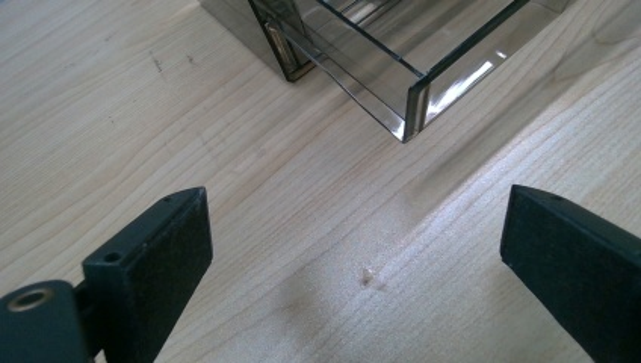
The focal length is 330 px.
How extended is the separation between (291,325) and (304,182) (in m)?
0.060

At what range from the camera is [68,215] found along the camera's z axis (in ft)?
0.580

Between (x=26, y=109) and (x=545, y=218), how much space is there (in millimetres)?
321

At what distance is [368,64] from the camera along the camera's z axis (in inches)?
4.17

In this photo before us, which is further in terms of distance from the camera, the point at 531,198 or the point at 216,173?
the point at 216,173

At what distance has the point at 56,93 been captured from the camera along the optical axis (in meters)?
0.240

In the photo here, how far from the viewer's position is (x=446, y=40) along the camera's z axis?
0.165 metres

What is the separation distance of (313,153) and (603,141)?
0.114 metres

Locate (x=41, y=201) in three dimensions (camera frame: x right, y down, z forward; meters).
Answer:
(-0.161, 0.012, 0.187)

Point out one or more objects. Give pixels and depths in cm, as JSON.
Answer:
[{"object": "lid", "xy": [408, 68], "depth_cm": 9.0}]

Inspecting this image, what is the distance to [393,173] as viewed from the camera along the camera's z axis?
13.9 centimetres

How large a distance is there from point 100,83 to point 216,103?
0.108 meters

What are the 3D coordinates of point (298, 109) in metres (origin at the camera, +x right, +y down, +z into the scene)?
(-0.011, -0.037, 0.169)

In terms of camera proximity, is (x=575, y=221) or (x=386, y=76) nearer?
(x=575, y=221)

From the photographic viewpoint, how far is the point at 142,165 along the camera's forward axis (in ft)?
0.591

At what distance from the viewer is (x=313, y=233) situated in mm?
135

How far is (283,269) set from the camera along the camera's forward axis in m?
0.131

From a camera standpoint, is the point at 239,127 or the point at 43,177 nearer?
the point at 239,127
